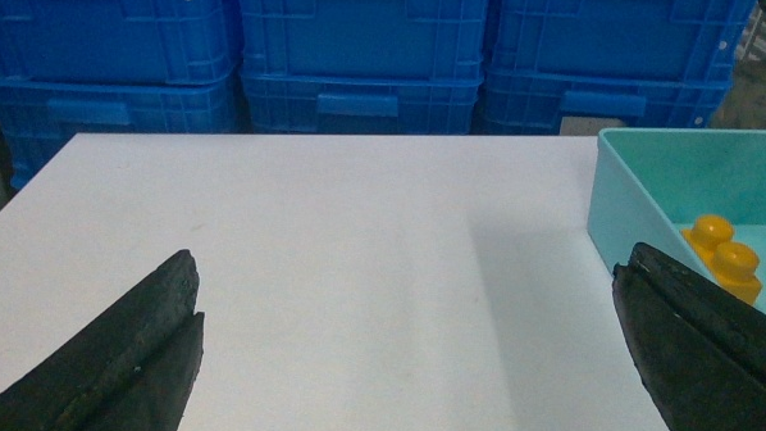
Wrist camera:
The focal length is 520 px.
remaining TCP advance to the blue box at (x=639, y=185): 8.9 inches
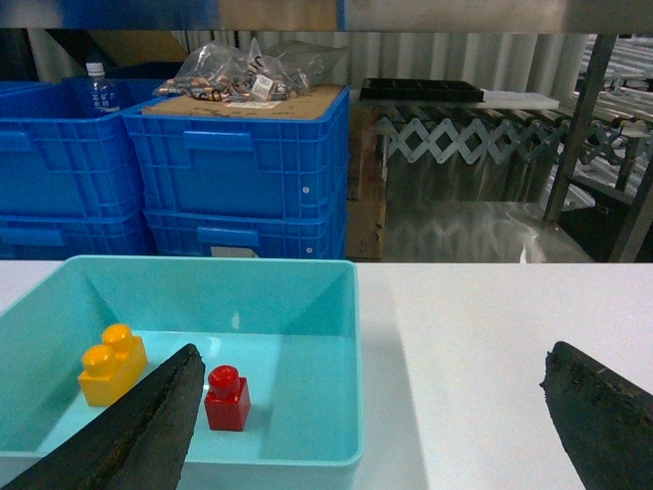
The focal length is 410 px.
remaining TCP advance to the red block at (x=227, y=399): 6.5 inches
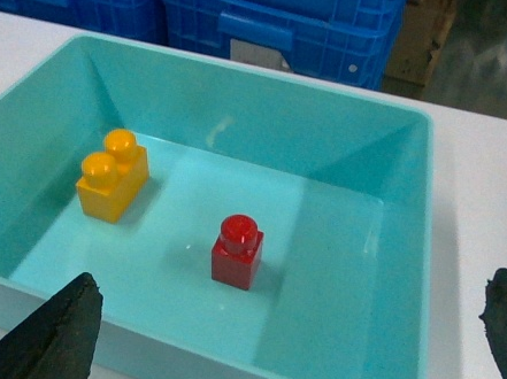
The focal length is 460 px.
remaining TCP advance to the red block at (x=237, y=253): 7.0 inches
